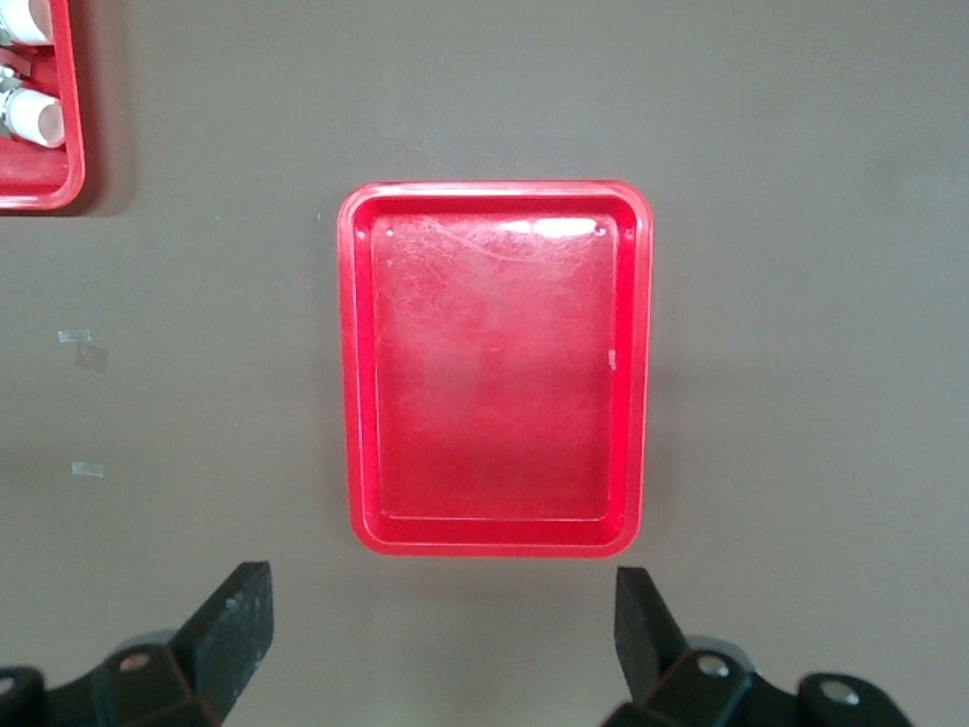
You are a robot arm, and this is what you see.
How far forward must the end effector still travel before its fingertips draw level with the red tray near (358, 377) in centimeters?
Something like 36.2cm.
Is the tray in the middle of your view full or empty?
It's empty
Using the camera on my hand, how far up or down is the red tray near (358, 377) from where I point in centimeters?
Approximately 0.7cm up.
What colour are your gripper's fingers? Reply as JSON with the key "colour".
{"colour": "black"}
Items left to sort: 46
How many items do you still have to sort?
I still have 46 items to sort.
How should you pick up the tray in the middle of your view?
Grip it gently by its raised rim and keep it level as you lift.
